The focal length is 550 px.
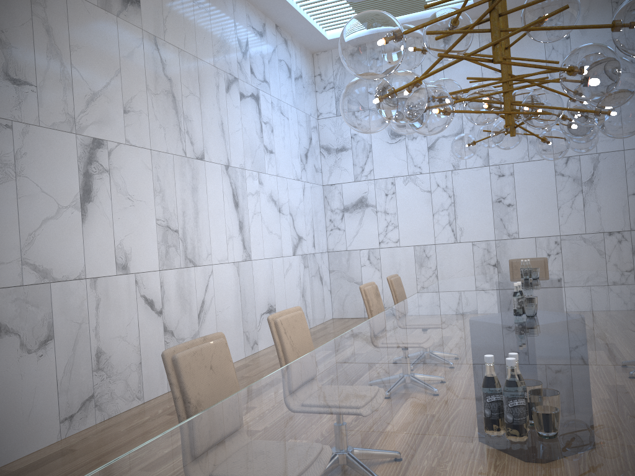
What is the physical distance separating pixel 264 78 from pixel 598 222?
18.6ft

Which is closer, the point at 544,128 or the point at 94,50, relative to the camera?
the point at 544,128

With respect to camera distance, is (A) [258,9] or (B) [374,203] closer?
(A) [258,9]

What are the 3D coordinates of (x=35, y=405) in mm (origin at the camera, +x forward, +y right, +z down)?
(4152, -2132, 1266)

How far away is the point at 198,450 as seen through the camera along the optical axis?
1544 mm

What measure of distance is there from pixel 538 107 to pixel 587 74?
0.74 m

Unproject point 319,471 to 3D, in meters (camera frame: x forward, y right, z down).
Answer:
(1.34, 0.00, 0.57)

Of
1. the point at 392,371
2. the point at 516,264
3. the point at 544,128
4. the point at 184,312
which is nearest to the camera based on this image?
the point at 392,371

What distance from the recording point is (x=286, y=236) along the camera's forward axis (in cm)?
863

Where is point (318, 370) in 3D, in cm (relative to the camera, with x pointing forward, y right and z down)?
(242, 0, 58)

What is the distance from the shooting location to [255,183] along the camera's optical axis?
25.6 ft

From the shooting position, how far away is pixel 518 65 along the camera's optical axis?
2.56m

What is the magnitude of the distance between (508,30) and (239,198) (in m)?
5.20

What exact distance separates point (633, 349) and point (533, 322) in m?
0.89

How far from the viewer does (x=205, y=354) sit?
2.52 metres

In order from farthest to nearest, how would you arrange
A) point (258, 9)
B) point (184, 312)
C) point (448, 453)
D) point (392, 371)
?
point (258, 9) → point (184, 312) → point (392, 371) → point (448, 453)

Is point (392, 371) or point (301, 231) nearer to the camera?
point (392, 371)

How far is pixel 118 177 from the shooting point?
5189 millimetres

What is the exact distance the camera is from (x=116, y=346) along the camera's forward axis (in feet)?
16.4

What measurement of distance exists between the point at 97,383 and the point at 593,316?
392 cm

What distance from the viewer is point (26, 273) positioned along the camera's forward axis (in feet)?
13.7

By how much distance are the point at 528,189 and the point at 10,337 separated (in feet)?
25.4

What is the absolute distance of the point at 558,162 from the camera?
29.0 ft
